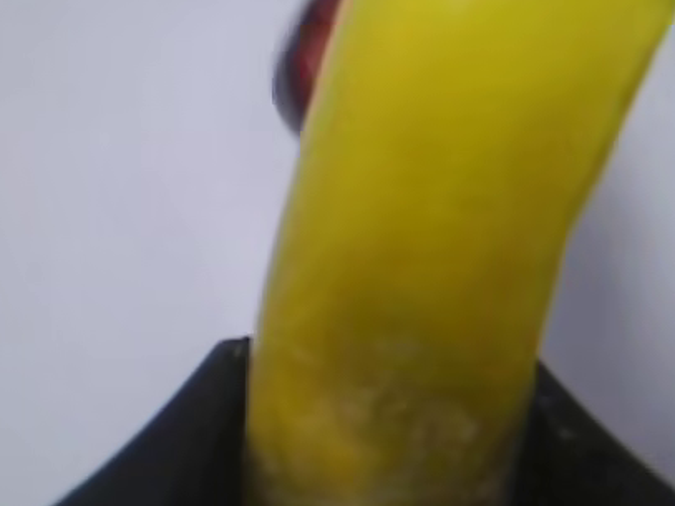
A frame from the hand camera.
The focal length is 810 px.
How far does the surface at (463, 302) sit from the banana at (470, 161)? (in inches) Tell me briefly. The distance separating the banana at (470, 161) and the surface at (463, 302) is roughly 0.6 in.
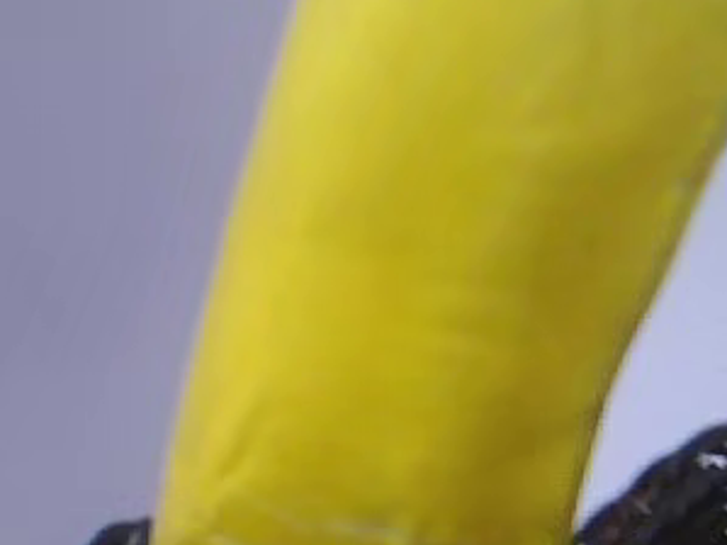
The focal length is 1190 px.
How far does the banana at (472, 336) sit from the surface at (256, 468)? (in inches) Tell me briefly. The distance separating the surface at (256, 468) and the banana at (472, 336) is roughly 0.7 in.
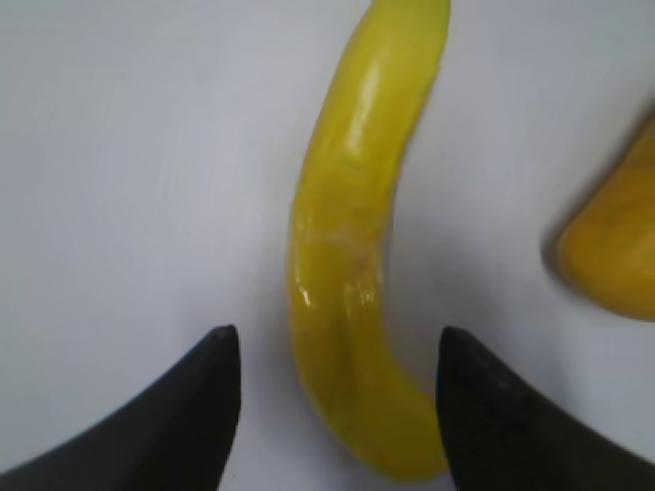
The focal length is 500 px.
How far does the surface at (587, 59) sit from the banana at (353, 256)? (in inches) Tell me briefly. The distance separating the banana at (353, 256) and the surface at (587, 59) is roughly 4.6 in.
